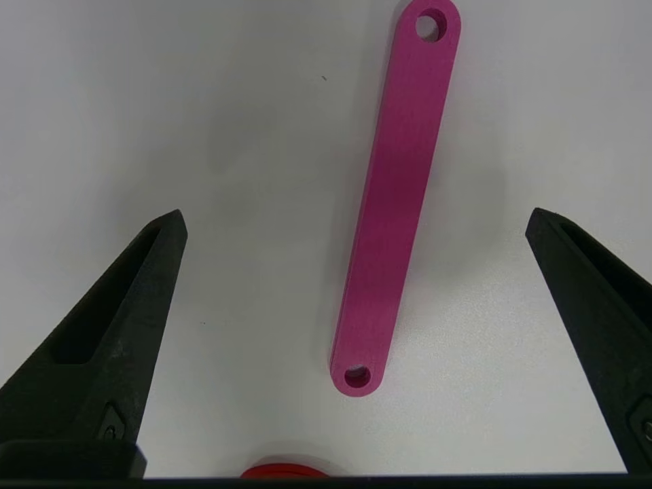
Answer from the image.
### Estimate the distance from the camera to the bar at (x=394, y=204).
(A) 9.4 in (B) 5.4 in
(B) 5.4 in

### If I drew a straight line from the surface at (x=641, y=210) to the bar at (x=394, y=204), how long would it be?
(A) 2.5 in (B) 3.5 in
(B) 3.5 in

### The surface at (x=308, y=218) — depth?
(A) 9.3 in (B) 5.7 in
(B) 5.7 in

